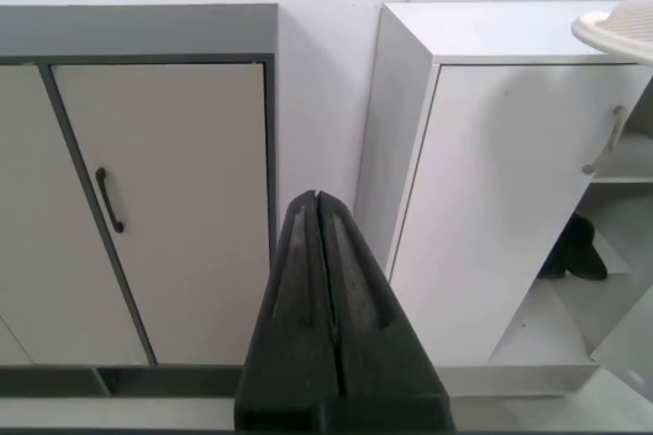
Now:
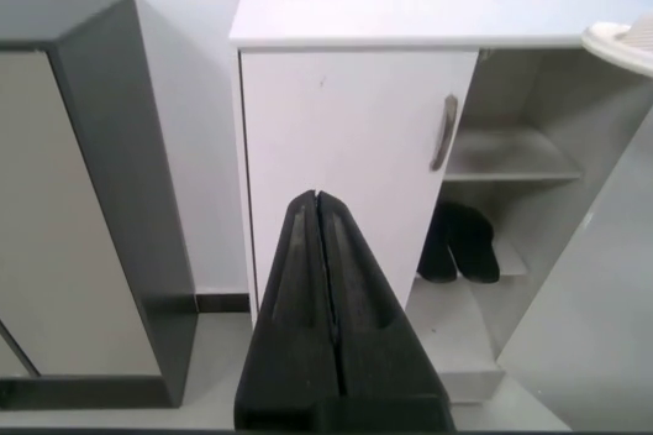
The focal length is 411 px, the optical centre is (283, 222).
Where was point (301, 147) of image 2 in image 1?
[470, 153]
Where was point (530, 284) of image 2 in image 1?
[634, 282]
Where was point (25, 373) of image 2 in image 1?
[145, 362]
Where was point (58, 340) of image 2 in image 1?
[186, 331]
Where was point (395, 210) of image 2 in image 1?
[537, 211]
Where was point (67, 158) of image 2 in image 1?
[254, 161]
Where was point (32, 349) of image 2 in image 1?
[159, 339]
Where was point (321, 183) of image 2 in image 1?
[478, 185]
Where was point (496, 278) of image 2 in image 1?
[604, 276]
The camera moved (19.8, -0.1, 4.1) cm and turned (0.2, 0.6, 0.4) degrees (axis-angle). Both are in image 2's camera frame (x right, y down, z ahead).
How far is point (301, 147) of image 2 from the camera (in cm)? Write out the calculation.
Same point in image 1: (470, 153)
Lens distortion: small
Without the rotation = (470, 153) rotated by (-0.2, -0.6, -0.4) degrees = (464, 154)
Shift in x = 464 - 301 = 163 px
Pixels from centre = 464 - 283 = 181 px
Depth = (focal length × move right - pixels from centre × move ahead) / shift = (411 × 19.8 - 181 × 4.1) / 163 = (8137.8 - 742.1) / 163 = 7395.7 / 163 = 45.4 cm
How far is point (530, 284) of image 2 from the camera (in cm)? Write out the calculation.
Same point in image 1: (634, 282)
Lens distortion: small
Without the rotation = (634, 282) rotated by (-0.2, -0.6, -0.4) degrees = (627, 281)
Shift in x = 627 - 530 = 97 px
Pixels from centre = 627 - 283 = 344 px
Depth = (focal length × move right - pixels from centre × move ahead) / shift = (411 × 19.8 - 344 × 4.1) / 97 = (8137.8 - 1410.4) / 97 = 6727.4 / 97 = 69.4 cm
